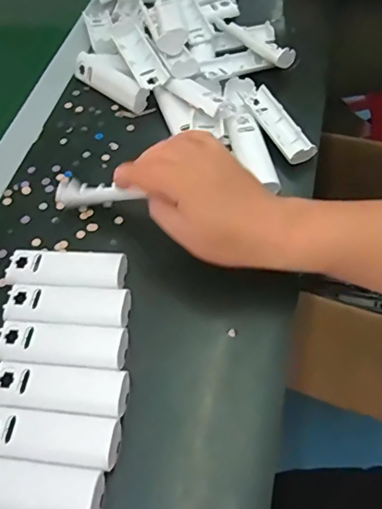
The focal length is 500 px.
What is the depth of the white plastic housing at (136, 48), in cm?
57.3
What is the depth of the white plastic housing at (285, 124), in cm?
51.8
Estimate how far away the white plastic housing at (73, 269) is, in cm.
43.3
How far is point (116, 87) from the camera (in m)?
0.561
